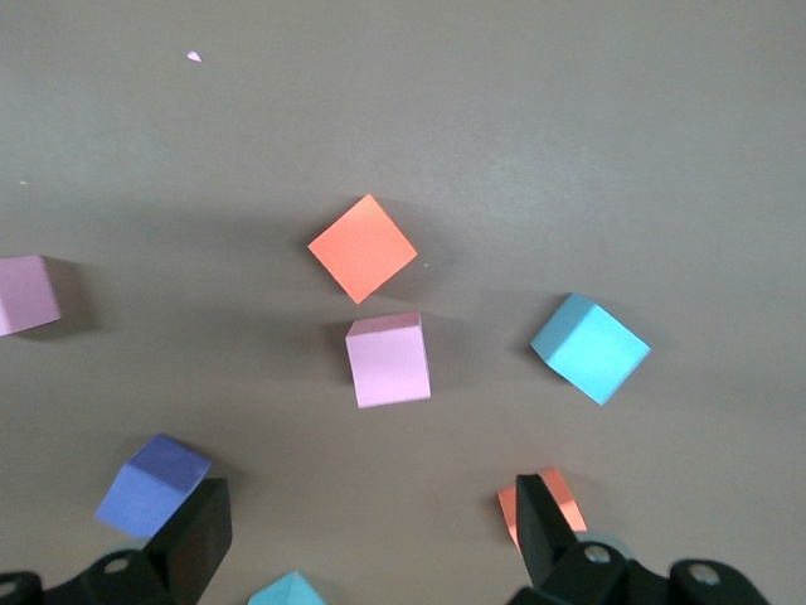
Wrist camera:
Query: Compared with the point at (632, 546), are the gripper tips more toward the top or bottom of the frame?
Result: top
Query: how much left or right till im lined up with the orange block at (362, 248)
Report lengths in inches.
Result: 0.8 to the left
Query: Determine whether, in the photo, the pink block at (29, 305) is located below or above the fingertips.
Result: above
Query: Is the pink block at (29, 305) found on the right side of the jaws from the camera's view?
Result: no
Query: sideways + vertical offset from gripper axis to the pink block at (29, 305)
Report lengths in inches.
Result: 12.0 to the left / 1.2 up
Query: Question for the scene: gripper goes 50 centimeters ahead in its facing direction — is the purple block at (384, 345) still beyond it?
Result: no
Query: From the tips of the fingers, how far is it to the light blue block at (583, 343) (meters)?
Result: 0.265
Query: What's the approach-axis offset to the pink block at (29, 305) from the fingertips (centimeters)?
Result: 25.3
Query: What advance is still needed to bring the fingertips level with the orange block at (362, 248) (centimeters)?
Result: 21.7
